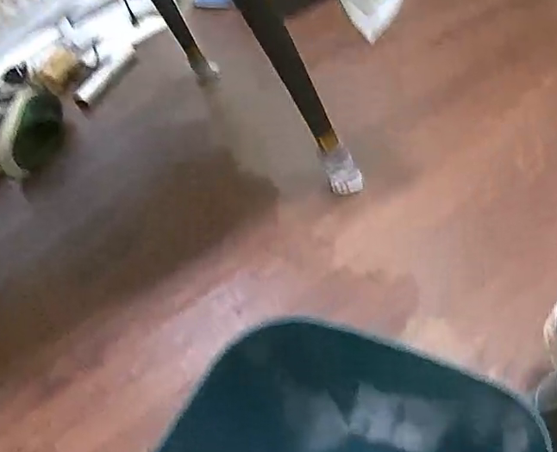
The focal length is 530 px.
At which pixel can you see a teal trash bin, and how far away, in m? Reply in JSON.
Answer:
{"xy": [340, 438], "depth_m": 0.470}

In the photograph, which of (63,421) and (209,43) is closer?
(63,421)

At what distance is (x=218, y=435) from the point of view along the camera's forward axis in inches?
14.07

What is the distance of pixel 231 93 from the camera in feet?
3.726

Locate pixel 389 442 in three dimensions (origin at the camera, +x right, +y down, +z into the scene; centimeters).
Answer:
(10.0, 18.6, 43.1)

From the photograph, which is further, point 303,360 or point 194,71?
point 194,71

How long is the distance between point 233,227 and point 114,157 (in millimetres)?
394

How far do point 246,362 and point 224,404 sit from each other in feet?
0.109

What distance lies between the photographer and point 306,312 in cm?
69.7

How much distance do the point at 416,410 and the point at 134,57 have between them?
53.08 inches

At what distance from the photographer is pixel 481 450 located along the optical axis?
33.4 centimetres

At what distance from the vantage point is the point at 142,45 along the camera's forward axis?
149.1cm

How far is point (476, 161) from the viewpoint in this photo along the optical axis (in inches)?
32.55

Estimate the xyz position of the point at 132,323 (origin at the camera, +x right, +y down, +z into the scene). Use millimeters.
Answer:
(-217, 140, 757)

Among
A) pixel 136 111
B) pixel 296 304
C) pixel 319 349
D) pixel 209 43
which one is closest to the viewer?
pixel 319 349

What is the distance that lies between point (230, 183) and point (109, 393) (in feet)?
1.356

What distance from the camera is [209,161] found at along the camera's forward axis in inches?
38.57

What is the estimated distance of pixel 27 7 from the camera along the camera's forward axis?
0.395m
